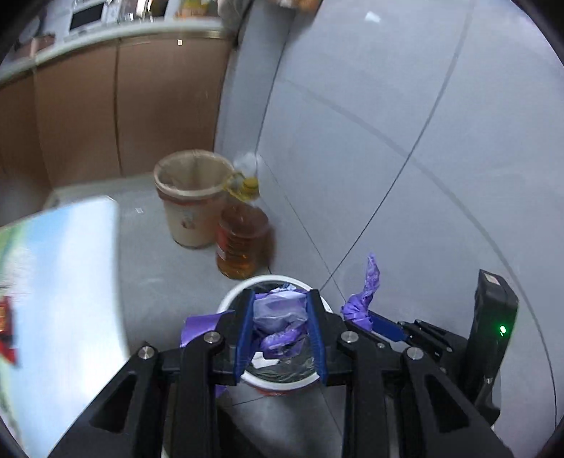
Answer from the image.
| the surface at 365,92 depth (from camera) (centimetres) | 32.3 |
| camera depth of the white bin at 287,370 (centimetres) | 39.8 |
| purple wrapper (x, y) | 281,319 |
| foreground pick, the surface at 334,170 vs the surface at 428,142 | surface at 428,142 |
